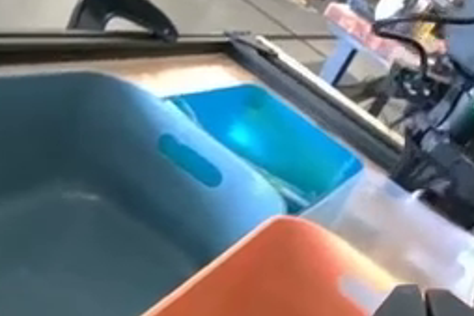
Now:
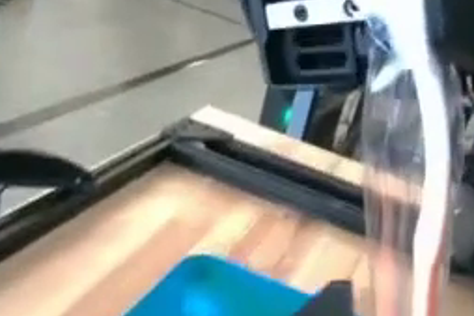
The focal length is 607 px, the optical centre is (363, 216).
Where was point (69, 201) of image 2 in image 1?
[156, 42]
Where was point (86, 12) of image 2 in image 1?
out of view
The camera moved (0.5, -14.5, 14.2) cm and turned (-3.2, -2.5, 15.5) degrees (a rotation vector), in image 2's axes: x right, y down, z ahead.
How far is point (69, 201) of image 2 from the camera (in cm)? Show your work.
Match in image 1: (156, 42)
Lens distortion: small
Without the rotation = (156, 42) rotated by (3.2, 2.5, -15.5) degrees = (139, 67)
Parallax in y = 67 - 201 = -134 px
Pixels from centre = 67 - 216 = -149 px
Depth = (focal length * move down - pixels from centre * move ahead) / parallax = (607 * (-14.5) - (-149) * 14.2) / (-134) = (-8801.5 - (-2115.8)) / (-134) = -6685.7 / (-134) = 49.9 cm
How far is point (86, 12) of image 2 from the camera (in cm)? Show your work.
Match in image 1: out of view, so can't triangulate
Depth by eye ~ 408.4 cm
